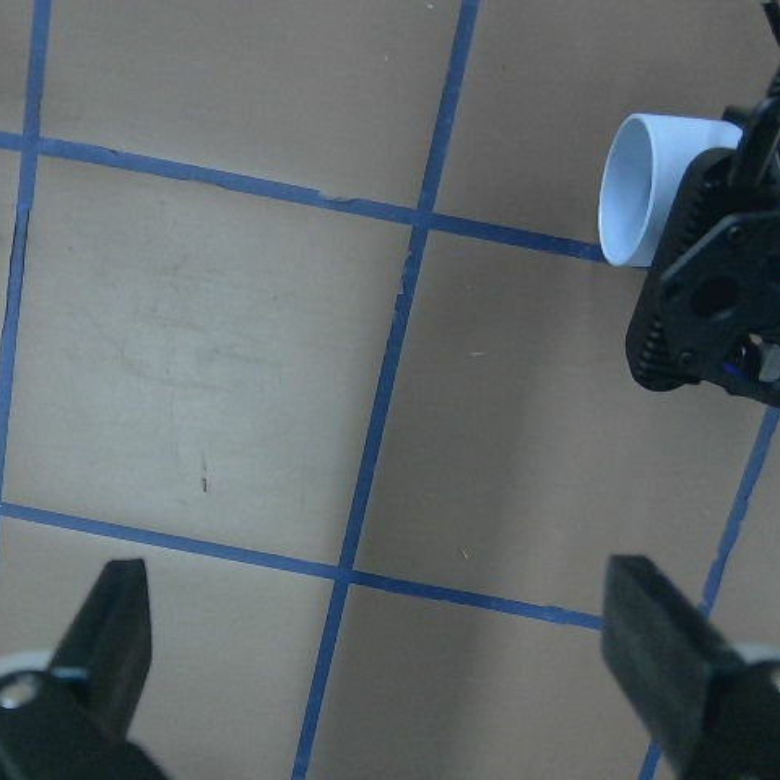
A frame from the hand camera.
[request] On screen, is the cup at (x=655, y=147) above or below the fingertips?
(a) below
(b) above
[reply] b
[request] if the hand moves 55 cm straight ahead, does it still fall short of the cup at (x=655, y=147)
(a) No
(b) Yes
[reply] a
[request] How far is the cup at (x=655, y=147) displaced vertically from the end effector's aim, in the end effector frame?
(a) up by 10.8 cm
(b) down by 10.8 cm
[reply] a
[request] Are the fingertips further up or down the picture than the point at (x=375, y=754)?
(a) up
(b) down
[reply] a
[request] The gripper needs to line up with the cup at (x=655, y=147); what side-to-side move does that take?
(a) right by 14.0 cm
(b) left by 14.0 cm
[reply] a
